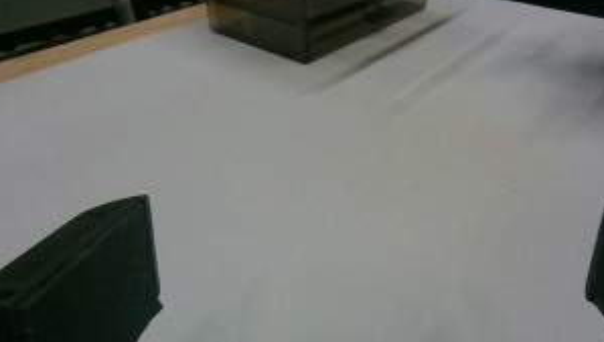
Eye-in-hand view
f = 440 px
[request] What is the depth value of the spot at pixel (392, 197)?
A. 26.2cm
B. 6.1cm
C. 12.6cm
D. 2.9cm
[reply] A
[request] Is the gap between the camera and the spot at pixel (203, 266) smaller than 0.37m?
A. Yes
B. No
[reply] A
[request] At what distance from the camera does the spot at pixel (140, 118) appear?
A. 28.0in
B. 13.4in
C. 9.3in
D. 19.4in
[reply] B
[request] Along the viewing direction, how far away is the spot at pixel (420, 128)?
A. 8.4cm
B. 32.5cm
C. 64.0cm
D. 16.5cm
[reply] B
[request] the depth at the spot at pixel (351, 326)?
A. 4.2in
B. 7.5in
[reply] B
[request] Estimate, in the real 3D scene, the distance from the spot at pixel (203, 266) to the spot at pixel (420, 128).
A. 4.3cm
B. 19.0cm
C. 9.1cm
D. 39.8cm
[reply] B
